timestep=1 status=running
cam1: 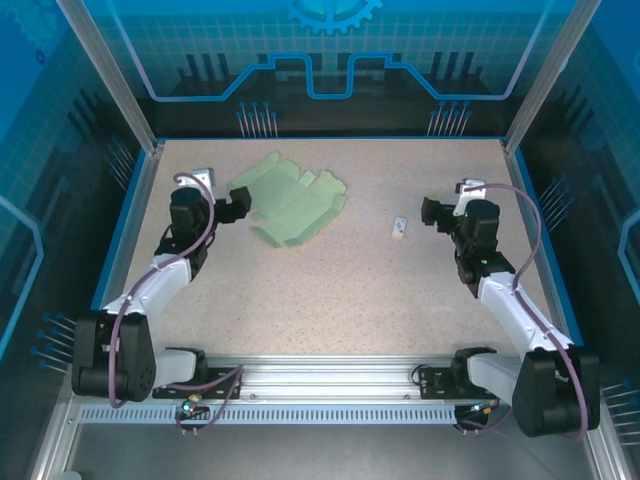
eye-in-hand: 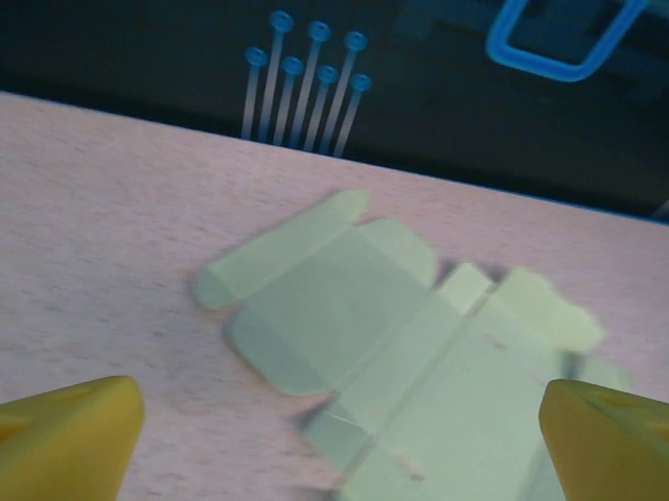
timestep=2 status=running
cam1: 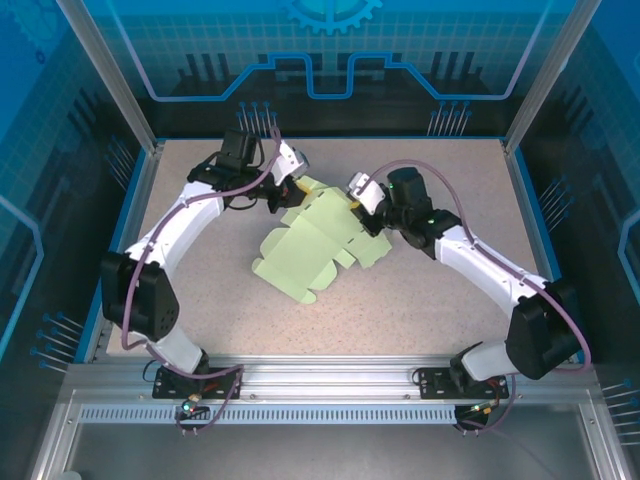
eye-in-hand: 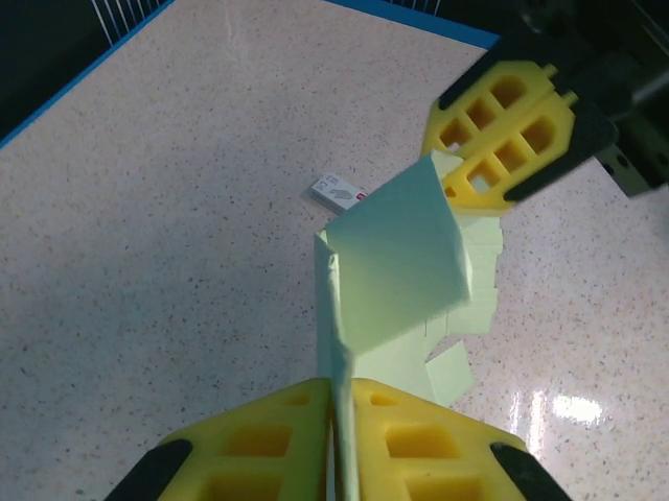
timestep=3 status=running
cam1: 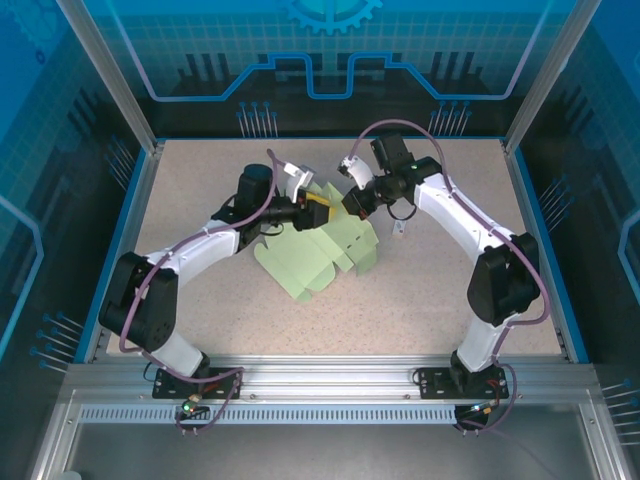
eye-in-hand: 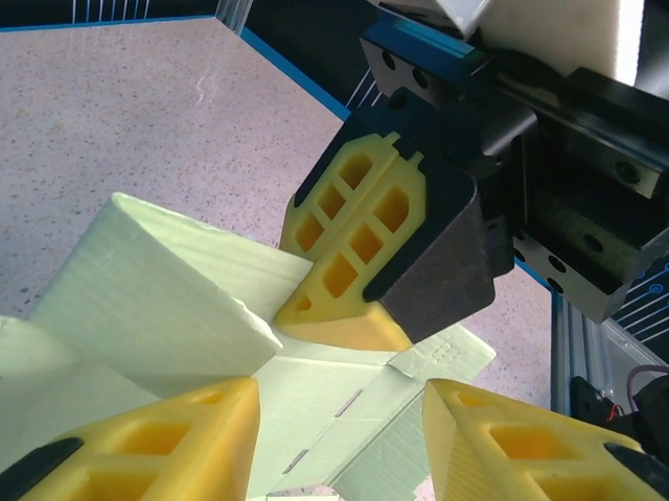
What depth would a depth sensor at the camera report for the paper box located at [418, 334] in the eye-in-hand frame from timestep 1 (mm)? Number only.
344
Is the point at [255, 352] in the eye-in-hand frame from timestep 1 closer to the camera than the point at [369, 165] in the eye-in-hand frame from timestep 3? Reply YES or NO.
NO.
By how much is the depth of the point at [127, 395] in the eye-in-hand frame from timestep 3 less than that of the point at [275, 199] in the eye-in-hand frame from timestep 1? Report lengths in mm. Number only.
310
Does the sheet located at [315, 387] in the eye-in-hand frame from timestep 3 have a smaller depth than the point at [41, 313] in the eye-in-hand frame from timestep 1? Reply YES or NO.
YES.
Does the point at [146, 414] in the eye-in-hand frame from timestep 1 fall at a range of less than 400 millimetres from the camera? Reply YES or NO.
YES.
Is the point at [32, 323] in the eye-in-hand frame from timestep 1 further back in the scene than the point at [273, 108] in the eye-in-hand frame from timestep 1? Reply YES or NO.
NO.
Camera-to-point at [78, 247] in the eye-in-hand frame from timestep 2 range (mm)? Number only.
367
